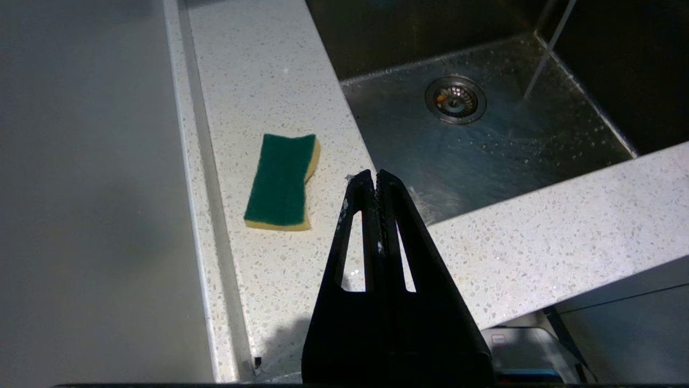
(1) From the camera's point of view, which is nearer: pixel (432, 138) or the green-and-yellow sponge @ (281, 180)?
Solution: Pretty sure it's the green-and-yellow sponge @ (281, 180).
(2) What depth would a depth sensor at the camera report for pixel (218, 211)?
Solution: Estimated at 34.0 cm.
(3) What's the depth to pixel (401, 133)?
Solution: About 64.2 cm from the camera.
